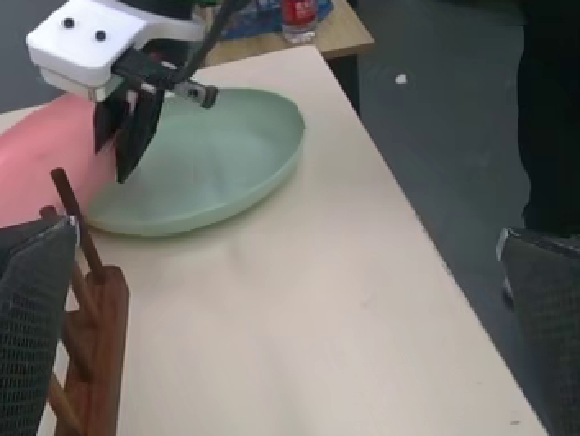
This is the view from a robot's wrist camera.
How far away does the spot at pixel (577, 322) sit from the point where this was shot? No need to be exact.

3in

Need depth of the spot at pixel (210, 386) from the camera. No need to be exact.

13in

Straight-line distance, the spot at pixel (526, 407) to the spot at pixel (90, 17)? No need to be exact.

11in

How much is the distance from the spot at pixel (318, 158) to the spot at pixel (185, 61)? No need to be exact.

6in

